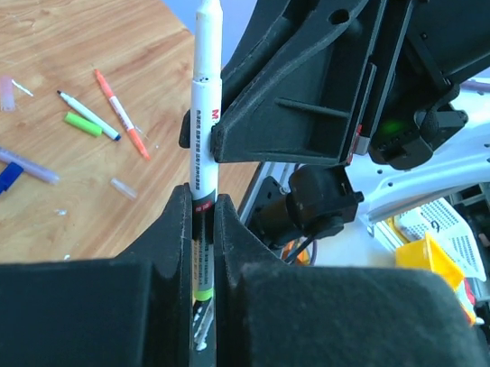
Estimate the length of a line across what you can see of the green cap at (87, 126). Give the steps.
Actual size ≈ 4.3 cm
Endpoints: (65, 115), (101, 133)
Size in the image = √((101 − 65)² + (133 − 115)²) = 40 px
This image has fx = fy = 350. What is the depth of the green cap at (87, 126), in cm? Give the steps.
Depth = focal length × actual size / size in the image = 350 × 4.3 / 40 = 37.6 cm
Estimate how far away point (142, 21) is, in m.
0.58
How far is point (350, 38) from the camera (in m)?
0.16
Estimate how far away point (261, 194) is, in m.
0.55
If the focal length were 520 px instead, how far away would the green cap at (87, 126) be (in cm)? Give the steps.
Depth = focal length × actual size / size in the image = 520 × 4.3 / 40 = 55.9 cm
